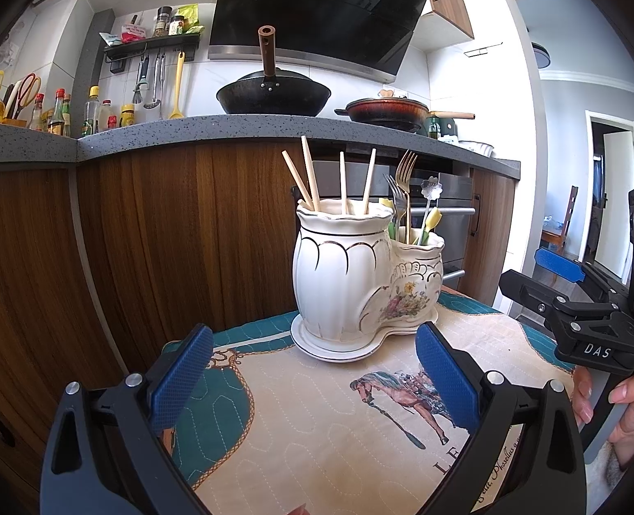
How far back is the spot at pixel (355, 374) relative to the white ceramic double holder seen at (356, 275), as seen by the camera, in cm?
Around 3.2 cm, I think.
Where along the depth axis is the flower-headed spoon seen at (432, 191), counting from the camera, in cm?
28.0 cm.
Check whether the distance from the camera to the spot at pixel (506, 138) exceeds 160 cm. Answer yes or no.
No
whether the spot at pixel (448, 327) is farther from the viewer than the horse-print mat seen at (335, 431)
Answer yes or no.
Yes
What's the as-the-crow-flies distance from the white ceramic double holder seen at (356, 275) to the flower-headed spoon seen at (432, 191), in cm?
Approximately 16.9 cm.
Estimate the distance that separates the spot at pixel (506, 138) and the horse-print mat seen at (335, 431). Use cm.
The distance is about 131.7 cm.
